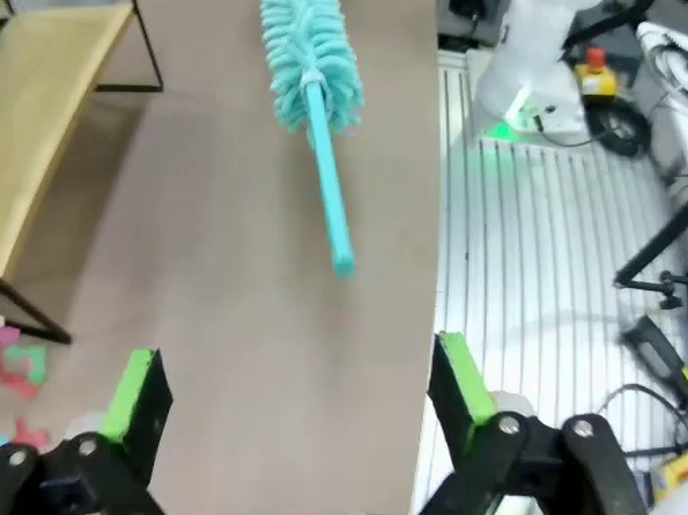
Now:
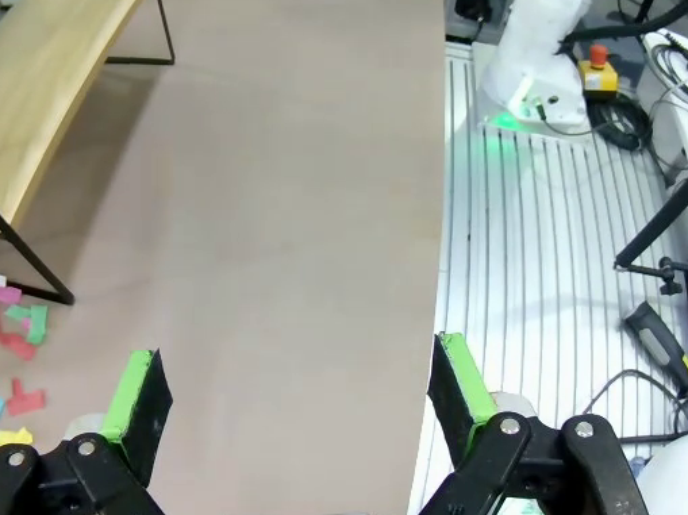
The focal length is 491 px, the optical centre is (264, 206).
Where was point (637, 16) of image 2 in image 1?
[631, 6]
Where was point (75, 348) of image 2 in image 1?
[75, 388]
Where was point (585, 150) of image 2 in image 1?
[584, 160]
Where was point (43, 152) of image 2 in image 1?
[31, 201]
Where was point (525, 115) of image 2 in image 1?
[522, 126]
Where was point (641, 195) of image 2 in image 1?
[641, 204]
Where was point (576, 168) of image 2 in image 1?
[575, 179]
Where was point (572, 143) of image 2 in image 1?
[571, 153]
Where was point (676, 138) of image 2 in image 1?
[675, 144]
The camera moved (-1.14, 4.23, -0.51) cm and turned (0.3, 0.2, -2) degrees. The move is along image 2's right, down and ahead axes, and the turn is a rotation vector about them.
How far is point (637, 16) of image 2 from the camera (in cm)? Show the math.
In image 1: (631, 6)
Lens distortion: too large to triangulate
Depth ≈ 230.7 cm
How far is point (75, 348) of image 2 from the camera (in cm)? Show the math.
In image 1: (75, 388)
Lens distortion: too large to triangulate
Depth ≈ 49.7 cm
